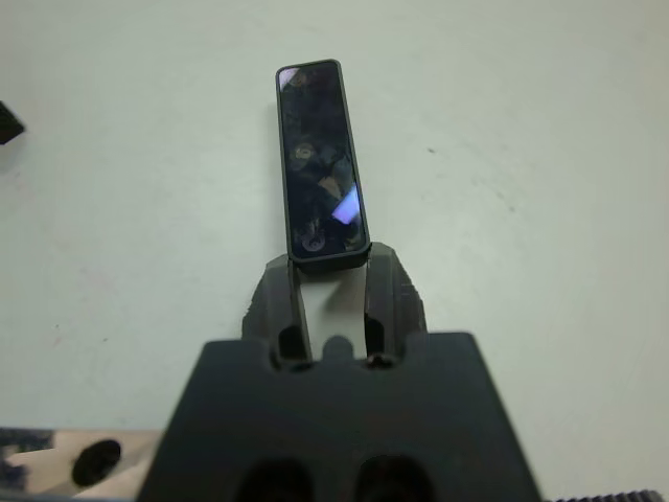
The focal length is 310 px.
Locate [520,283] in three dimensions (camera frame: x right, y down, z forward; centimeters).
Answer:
(8.2, 0.7, 14.6)

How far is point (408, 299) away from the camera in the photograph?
0.087 meters

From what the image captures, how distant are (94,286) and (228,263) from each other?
0.053 m

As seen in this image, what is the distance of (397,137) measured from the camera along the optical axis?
0.545 feet

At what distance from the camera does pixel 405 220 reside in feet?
0.493

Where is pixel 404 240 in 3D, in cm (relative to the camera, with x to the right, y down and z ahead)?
(2.8, -1.3, 14.7)

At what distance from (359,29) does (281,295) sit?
18.7 cm

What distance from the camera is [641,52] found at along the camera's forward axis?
22.4 cm

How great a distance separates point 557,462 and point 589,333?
0.059 meters

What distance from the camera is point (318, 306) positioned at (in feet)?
0.442

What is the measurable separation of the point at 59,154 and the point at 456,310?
199 mm

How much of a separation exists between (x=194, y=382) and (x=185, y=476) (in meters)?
0.016

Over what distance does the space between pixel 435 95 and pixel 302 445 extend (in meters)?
0.192

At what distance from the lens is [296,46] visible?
181mm

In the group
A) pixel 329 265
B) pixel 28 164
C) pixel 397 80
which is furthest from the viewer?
pixel 397 80

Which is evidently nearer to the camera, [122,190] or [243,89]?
[122,190]

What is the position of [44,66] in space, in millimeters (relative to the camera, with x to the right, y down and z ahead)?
(-163, -109, 160)

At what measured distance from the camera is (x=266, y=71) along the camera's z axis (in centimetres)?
17.3

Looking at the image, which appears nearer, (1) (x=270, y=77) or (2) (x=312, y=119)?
(2) (x=312, y=119)

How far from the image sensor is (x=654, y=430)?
0.429 ft

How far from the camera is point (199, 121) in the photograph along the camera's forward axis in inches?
6.20

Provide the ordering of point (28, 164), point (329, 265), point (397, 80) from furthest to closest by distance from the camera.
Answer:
point (397, 80), point (28, 164), point (329, 265)

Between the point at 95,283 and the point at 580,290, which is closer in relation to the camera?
the point at 95,283
